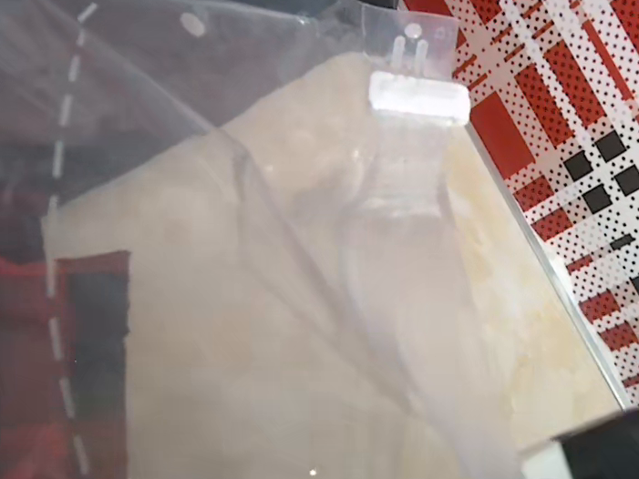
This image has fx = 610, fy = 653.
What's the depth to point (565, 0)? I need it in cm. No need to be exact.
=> 43 cm, roughly.
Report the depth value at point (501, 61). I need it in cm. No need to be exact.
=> It's roughly 49 cm from the lens.
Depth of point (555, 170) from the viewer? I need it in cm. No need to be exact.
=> It's about 48 cm away.
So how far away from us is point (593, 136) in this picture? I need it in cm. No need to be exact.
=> Estimated at 45 cm.
